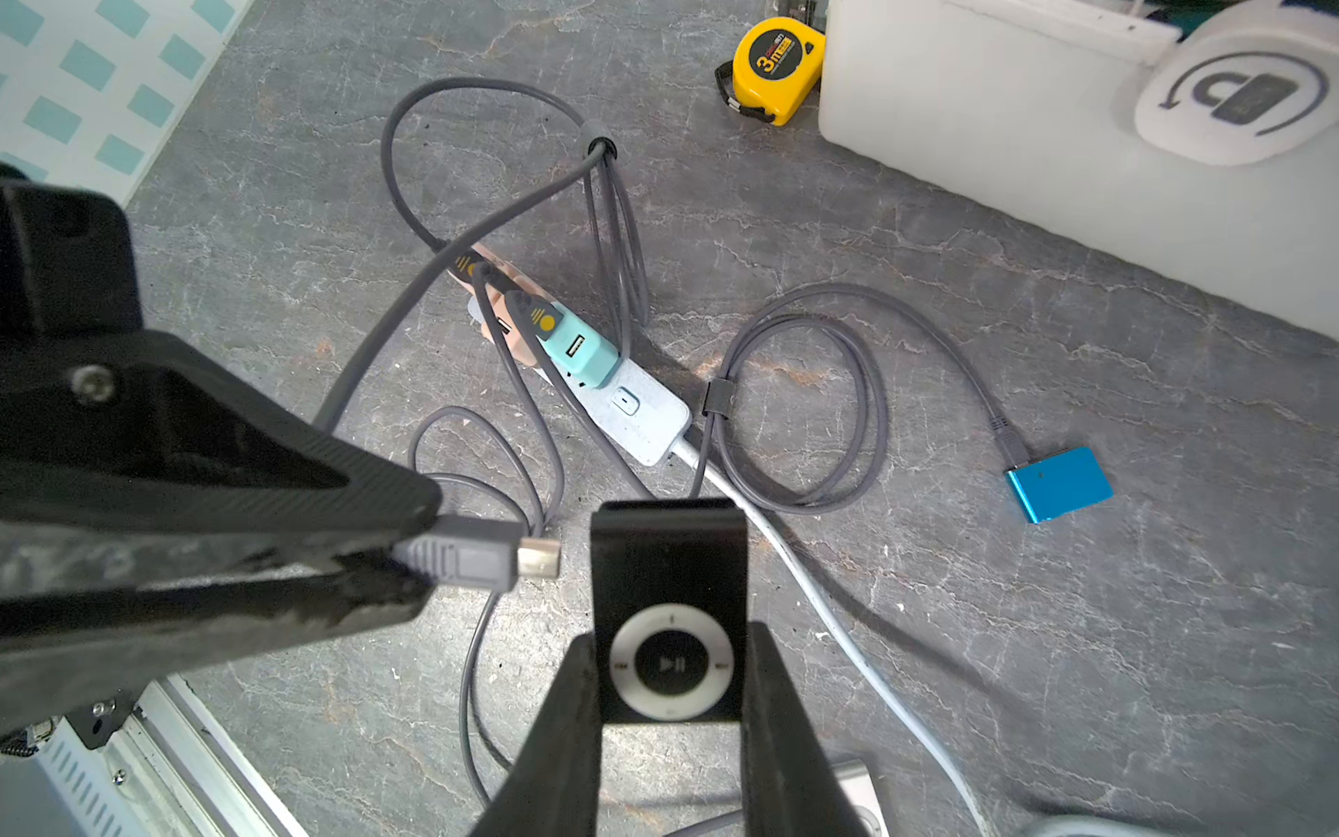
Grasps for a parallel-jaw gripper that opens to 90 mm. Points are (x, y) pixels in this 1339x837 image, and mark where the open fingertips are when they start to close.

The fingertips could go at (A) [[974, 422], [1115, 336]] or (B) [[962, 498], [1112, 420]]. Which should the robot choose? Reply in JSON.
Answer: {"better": "B", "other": "slips"}

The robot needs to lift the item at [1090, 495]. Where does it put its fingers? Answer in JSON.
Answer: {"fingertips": [[974, 493], [1118, 447]]}

